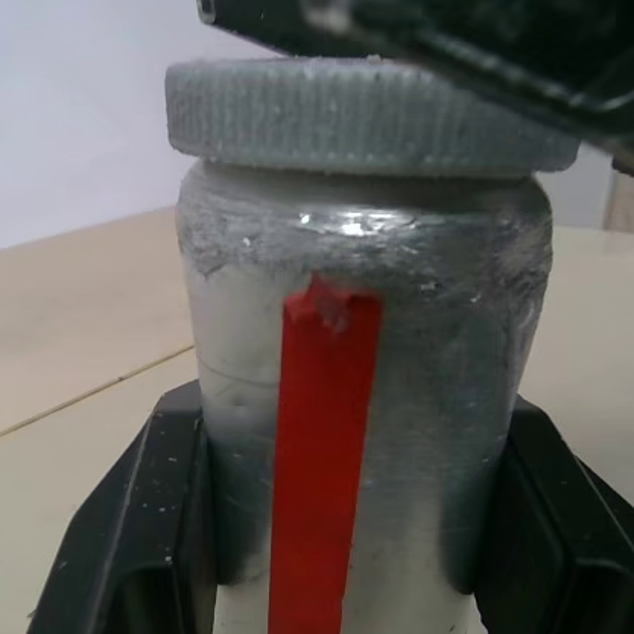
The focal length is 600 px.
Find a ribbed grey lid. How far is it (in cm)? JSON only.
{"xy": [327, 114], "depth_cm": 5.4}
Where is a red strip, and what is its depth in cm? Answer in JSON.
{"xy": [297, 607], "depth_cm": 7.0}
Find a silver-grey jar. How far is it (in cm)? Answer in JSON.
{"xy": [368, 175], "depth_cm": 5.7}
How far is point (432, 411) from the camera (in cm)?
6.2
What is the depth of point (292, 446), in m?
0.061
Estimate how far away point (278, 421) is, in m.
0.062
